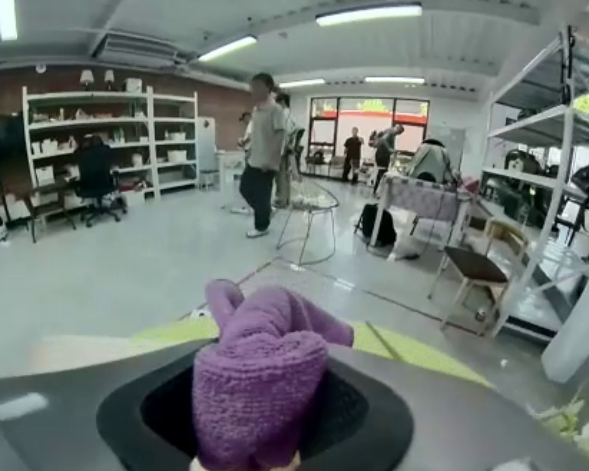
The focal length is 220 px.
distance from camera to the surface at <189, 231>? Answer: about 2.278m
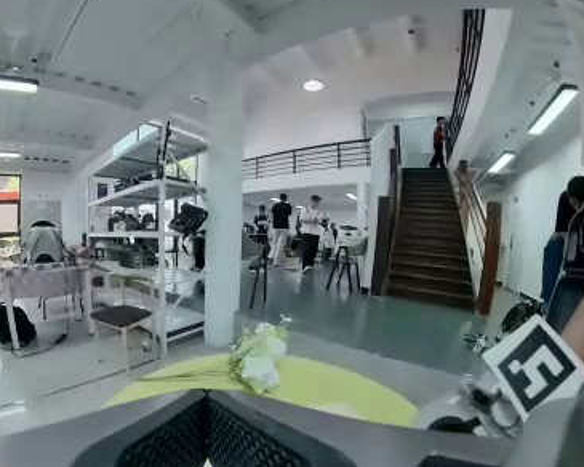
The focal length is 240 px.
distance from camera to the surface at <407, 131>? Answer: about 7.515m
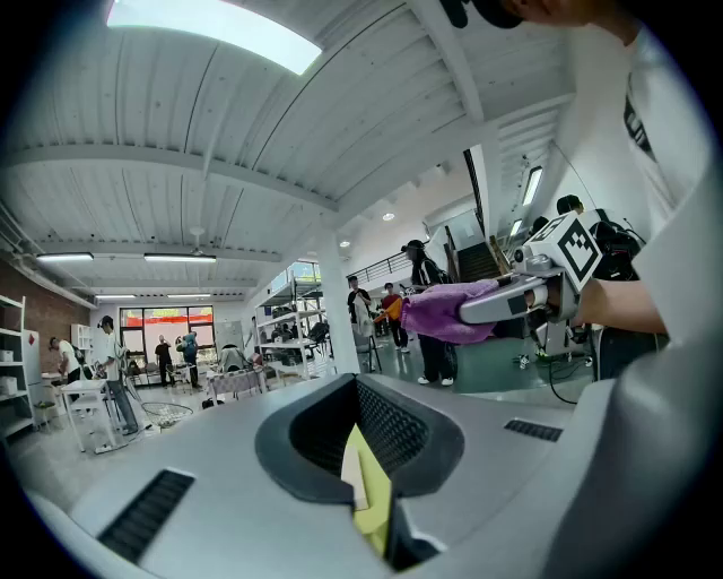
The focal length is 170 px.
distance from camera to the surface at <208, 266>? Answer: about 3.047m
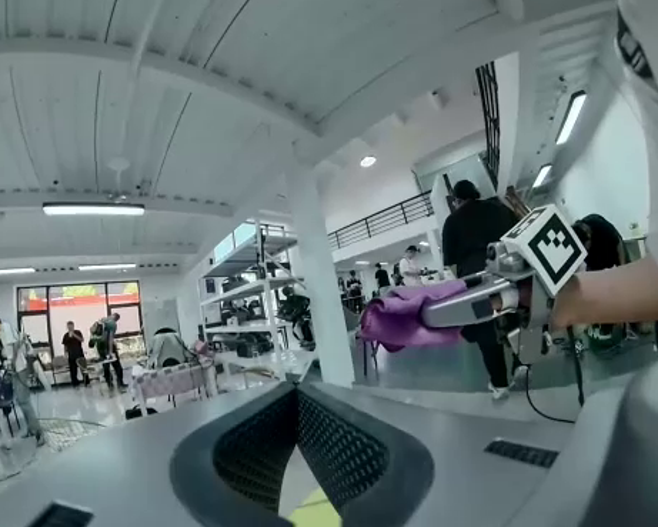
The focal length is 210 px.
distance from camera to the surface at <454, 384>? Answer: about 1.491m
